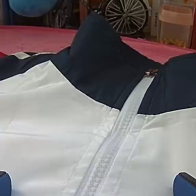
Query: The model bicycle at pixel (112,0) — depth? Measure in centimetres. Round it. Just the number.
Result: 36
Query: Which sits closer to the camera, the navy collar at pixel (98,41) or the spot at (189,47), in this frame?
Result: navy collar at pixel (98,41)
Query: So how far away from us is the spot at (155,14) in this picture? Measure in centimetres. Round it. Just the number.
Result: 36
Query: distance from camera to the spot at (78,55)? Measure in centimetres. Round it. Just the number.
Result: 24
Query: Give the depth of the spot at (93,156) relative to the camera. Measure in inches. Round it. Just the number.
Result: 6
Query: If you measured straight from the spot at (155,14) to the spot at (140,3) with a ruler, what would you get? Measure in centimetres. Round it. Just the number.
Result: 3
